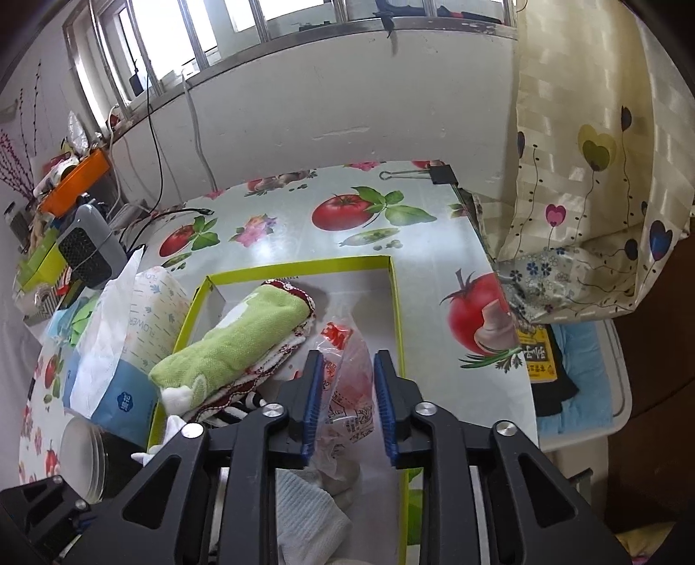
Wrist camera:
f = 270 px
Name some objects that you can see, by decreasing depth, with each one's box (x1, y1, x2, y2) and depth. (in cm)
yellow black package: [517, 326, 557, 383]; 40.2 cm
yellow-green shallow box: [149, 256, 407, 565]; 19.4 cm
green rolled towel: [149, 280, 313, 415]; 10.8 cm

